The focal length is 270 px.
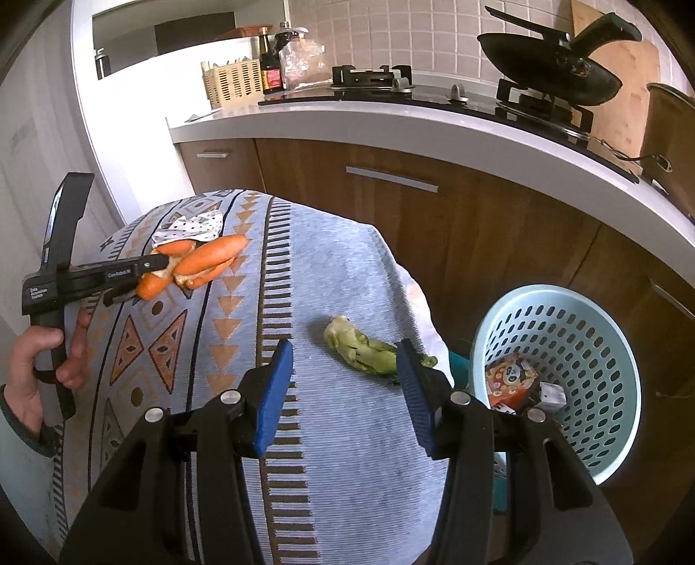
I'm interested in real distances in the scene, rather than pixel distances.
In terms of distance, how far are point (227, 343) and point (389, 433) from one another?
5.66 inches

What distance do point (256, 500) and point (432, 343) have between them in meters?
0.184

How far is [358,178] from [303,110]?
5.48 inches

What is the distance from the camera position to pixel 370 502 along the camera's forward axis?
0.407 ft

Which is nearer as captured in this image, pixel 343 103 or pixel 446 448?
pixel 446 448

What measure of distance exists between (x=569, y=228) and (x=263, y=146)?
52.5cm

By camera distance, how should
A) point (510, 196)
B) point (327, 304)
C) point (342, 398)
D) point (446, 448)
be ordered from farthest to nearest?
point (510, 196) > point (327, 304) > point (342, 398) > point (446, 448)

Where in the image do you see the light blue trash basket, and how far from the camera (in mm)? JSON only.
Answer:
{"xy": [560, 300], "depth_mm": 282}

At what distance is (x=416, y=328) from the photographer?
0.647ft

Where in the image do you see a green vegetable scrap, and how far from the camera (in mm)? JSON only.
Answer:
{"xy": [361, 348], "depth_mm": 181}

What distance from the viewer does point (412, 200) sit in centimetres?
36.5

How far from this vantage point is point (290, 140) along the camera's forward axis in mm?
405

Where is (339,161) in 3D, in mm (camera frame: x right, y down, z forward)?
(-11, -189, 386)

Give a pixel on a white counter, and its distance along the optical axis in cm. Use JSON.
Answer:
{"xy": [435, 126], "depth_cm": 26.0}

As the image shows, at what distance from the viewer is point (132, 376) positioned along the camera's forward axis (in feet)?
0.588

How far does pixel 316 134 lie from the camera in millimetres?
359

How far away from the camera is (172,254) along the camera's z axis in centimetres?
24.6

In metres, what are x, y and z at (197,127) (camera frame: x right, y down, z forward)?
(-0.362, -0.379, 0.498)

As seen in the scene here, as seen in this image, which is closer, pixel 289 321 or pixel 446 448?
pixel 446 448

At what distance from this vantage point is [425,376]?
91mm
